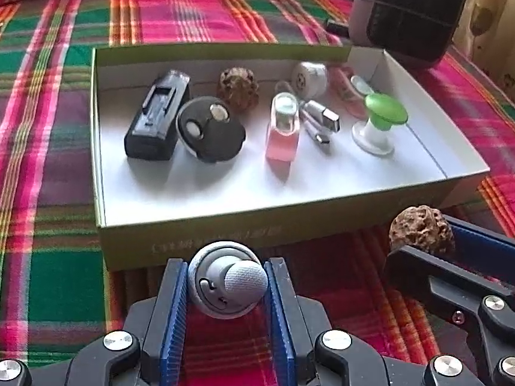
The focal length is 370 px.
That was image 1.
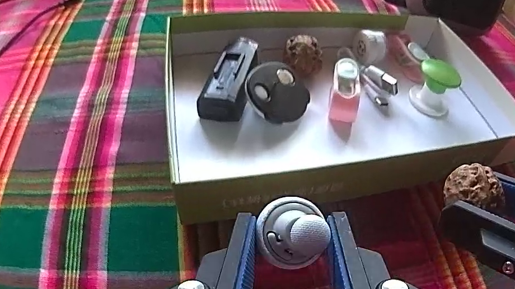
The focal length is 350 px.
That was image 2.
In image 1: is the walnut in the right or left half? Right.
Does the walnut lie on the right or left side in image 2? Right.
